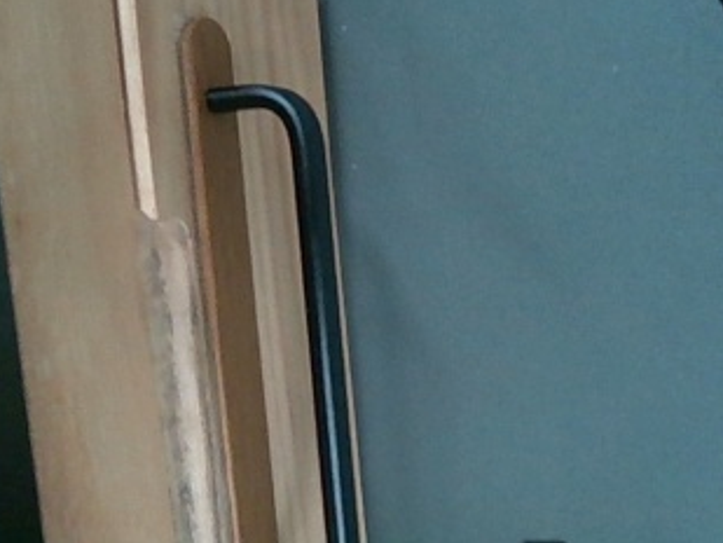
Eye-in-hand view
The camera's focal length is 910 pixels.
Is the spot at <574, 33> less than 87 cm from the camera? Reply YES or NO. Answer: YES
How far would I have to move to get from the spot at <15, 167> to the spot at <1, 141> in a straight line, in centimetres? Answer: I get 0.7 cm.
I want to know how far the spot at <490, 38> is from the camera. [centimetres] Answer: I'd estimate 37.1 cm.
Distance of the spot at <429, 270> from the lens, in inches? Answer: Roughly 15.6 in.
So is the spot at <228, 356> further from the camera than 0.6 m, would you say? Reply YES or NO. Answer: NO
